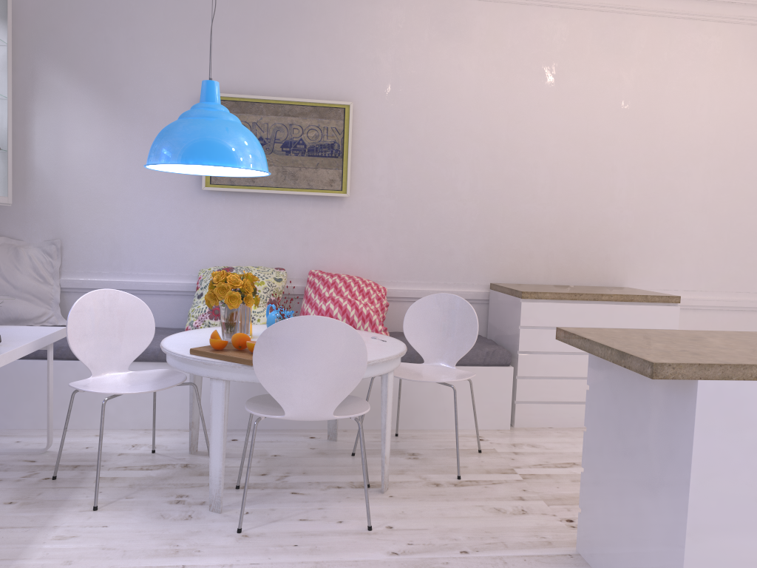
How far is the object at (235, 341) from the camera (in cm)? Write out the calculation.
Edge pixels: (209, 339), (253, 343)
Actual size ≈ 18.3 cm
Apparent size = √((253 − 209)² + (343 − 339)²) = 44 px
Focal length ≈ 660 px
Distance = focal length × actual size ÷ apparent size = 660 × 18.3 ÷ 44 = 274.5 cm
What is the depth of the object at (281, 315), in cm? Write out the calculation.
Edge pixels: (265, 315), (294, 315)
Actual size ≈ 14.1 cm
Apparent size = 294 − 265 = 29 px
Distance = focal length × actual size ÷ apparent size = 660 × 14.1 ÷ 29 = 320.9 cm
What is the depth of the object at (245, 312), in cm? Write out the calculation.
Edge pixels: (249, 293), (248, 335)
Actual size ≈ 20.2 cm
Apparent size = √((249 − 248)² + (335 − 293)²) = 42 px
Distance = focal length × actual size ÷ apparent size = 660 × 20.2 ÷ 42 = 317.4 cm
